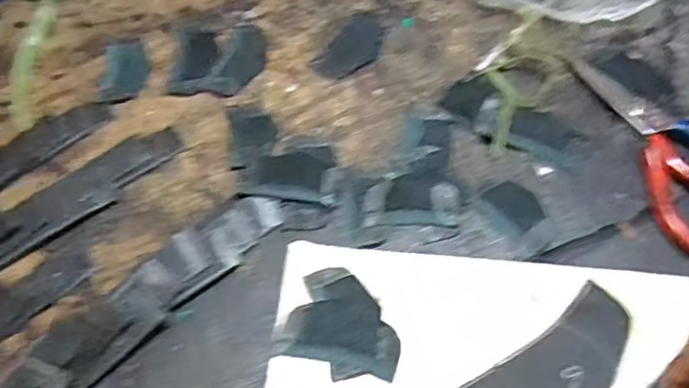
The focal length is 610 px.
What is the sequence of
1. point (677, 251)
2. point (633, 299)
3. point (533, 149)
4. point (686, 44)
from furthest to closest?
point (686, 44), point (533, 149), point (677, 251), point (633, 299)

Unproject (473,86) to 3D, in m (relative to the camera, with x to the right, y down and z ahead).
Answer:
(0.091, -0.076, 0.427)

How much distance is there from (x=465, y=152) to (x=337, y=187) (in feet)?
0.288

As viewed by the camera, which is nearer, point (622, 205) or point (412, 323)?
point (412, 323)

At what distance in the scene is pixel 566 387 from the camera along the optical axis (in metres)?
0.302

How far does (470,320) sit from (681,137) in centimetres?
19.6

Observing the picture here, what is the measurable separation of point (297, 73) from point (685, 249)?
28.3 cm

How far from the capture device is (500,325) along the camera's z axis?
0.322 metres

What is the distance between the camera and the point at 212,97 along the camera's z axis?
1.464 feet

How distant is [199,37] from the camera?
1.564 ft

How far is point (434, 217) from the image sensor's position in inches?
14.95

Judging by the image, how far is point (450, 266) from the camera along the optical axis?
1.128 ft

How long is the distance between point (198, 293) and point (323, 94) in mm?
169

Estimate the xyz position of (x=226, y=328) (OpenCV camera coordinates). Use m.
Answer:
(-0.069, 0.078, 0.355)

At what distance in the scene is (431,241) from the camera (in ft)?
1.223

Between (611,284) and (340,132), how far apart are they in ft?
0.647

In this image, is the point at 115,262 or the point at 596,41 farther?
the point at 596,41

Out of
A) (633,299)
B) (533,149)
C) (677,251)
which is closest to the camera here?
(633,299)

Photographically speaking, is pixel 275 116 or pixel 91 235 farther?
pixel 275 116

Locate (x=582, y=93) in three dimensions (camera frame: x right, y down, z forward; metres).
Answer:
(0.165, -0.069, 0.418)

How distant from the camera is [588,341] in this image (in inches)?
12.31

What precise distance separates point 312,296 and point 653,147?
239 mm

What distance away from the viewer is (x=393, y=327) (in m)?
0.322
